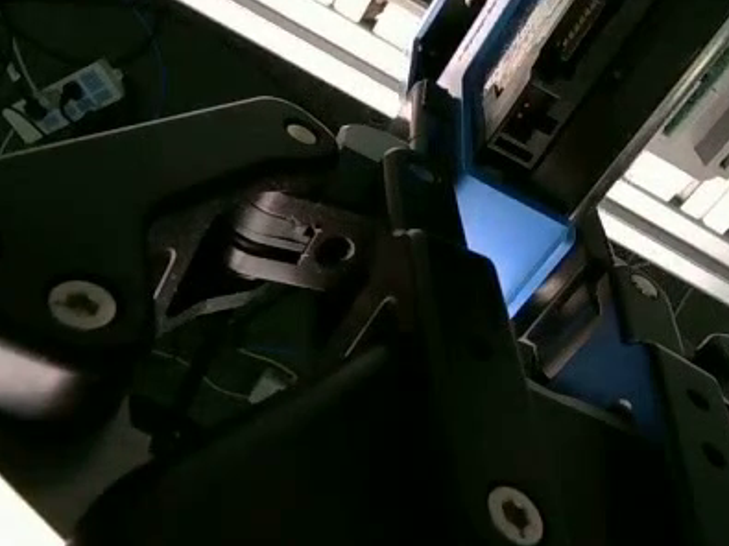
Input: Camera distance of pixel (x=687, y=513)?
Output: around 0.077 metres
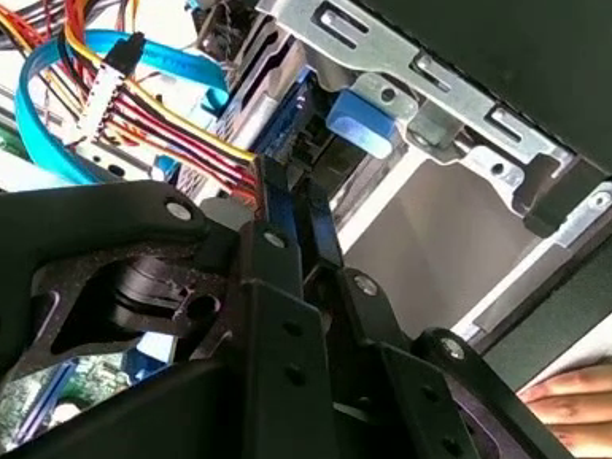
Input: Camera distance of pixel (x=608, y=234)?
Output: around 0.164 metres
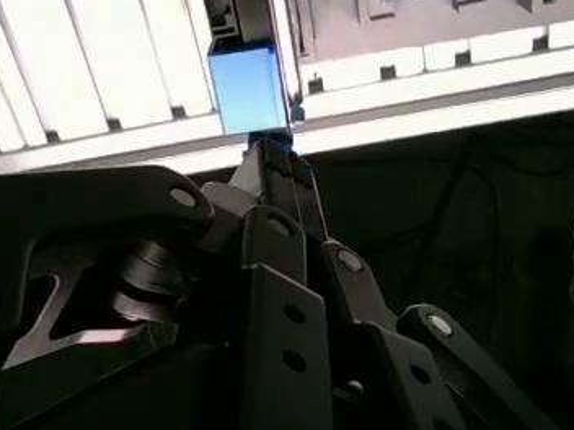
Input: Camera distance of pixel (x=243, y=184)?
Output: around 0.155 metres
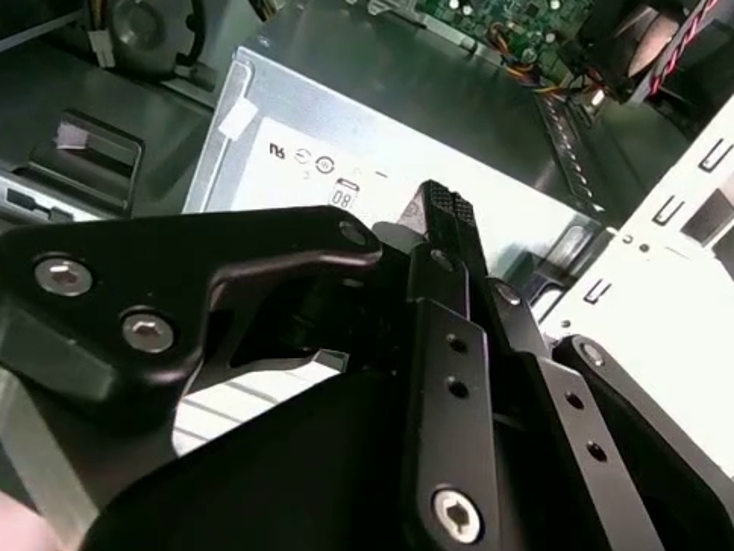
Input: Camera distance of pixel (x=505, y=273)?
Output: around 0.226 metres
